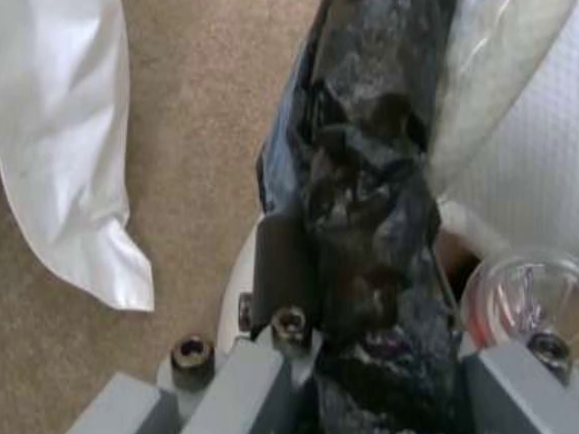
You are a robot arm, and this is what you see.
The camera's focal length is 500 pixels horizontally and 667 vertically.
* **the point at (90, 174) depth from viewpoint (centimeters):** 30.4
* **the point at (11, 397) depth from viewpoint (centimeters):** 32.0
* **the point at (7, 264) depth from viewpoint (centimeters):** 34.5
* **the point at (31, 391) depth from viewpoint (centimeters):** 32.4
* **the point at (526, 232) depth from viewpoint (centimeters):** 19.7
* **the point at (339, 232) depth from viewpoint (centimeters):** 9.8
